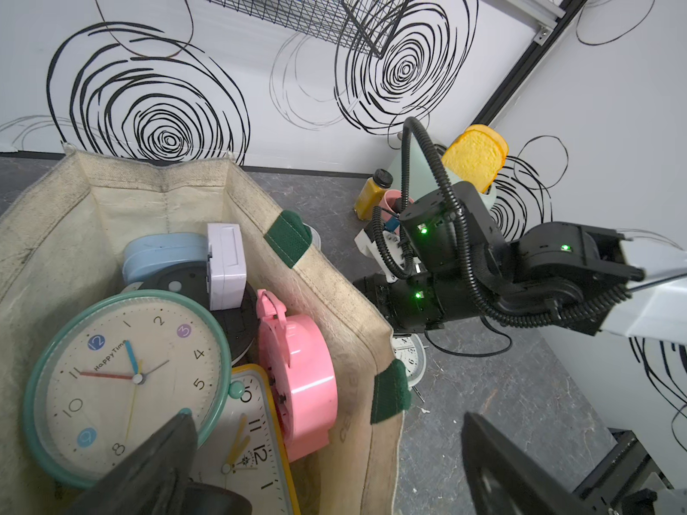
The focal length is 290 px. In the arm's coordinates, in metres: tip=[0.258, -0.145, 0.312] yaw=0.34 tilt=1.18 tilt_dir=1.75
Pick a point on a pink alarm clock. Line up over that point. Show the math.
Pink alarm clock: at (295, 358)
Spot straight below the gripper: (243, 475)
Gap right in the picture ≈ 0.015 m
Gap up in the picture ≈ 0.063 m
Picture right, in the arm's axes = (cos(yaw), sin(yaw)) = (cos(0.34), sin(0.34)) = (0.943, 0.333)
Picture up, in the arm's axes = (-sin(yaw), cos(yaw)) = (-0.333, 0.943)
Move = gap right * picture right + gap up * picture up = 0.015 * (0.943, 0.333) + 0.063 * (-0.333, 0.943) = (-0.007, 0.064) m
New position = tip + move = (0.258, -0.145) + (-0.007, 0.064) = (0.251, -0.081) m
Distance to move = sqrt((-0.007)^2 + 0.064^2) = 0.064 m
Lined up to begin with (within 0.02 m)? 0.064 >= 0.02, so no
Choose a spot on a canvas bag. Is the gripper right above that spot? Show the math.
Canvas bag: at (44, 265)
Spot straight below the gripper: (243, 475)
Gap right in the picture ≈ -0.161 m
Gap up in the picture ≈ 0.098 m
Picture right, in the arm's axes = (cos(yaw), sin(yaw)) = (cos(0.34), sin(0.34)) = (0.943, 0.333)
Picture up, in the arm's axes = (-sin(yaw), cos(yaw)) = (-0.333, 0.943)
Move = gap right * picture right + gap up * picture up = -0.161 * (0.943, 0.333) + 0.098 * (-0.333, 0.943) = (-0.184, 0.039) m
New position = tip + move = (0.258, -0.145) + (-0.184, 0.039) = (0.074, -0.106) m
Distance to move = sqrt((-0.184)^2 + 0.039^2) = 0.188 m
Lined up (within 0.02 m)? 0.188 >= 0.02, so no
